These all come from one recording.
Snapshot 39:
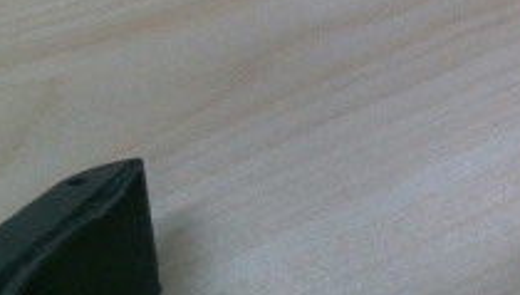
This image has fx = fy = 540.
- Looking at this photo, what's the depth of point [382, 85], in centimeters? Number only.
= 11.1
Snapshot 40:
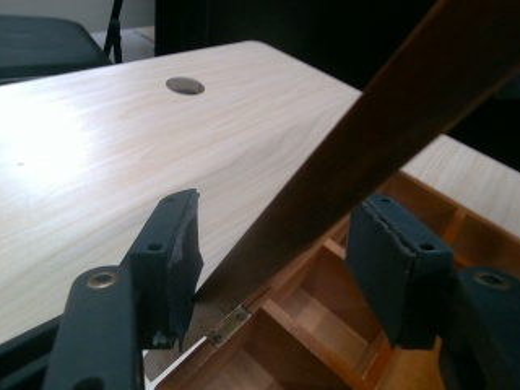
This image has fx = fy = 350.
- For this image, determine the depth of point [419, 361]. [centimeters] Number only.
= 23.5
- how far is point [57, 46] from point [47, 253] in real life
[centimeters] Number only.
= 93.0
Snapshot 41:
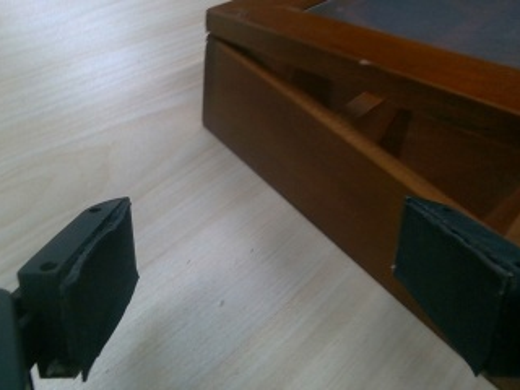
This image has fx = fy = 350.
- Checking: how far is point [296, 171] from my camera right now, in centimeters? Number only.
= 15.1
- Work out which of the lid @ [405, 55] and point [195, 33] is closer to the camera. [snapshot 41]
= lid @ [405, 55]
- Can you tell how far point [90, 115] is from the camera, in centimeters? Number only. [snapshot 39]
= 11.9
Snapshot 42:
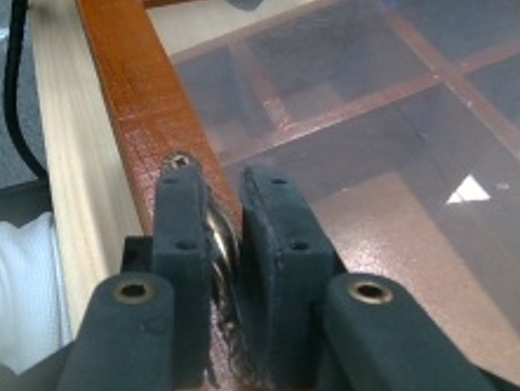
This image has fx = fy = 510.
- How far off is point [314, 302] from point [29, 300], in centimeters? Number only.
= 26.9
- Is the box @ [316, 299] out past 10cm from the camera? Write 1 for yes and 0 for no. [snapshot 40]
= 1
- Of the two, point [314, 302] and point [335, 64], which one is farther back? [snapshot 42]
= point [335, 64]
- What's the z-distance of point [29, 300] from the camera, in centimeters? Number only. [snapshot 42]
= 30.1
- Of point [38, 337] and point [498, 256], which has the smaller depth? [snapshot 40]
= point [38, 337]
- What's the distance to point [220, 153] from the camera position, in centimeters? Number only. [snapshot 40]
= 35.3
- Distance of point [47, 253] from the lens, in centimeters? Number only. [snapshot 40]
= 22.4
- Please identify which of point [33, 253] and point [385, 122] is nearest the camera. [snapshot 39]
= point [33, 253]
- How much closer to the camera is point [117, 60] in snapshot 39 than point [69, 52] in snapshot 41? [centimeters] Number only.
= 7.4
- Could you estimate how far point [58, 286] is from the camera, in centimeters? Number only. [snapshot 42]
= 30.9
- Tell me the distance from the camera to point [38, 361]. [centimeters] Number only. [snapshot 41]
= 6.0
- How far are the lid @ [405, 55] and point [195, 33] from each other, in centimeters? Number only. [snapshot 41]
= 15.3
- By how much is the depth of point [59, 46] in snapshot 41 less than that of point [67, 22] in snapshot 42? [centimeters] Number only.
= 14.6
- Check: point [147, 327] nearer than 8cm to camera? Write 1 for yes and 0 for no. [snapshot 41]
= 0
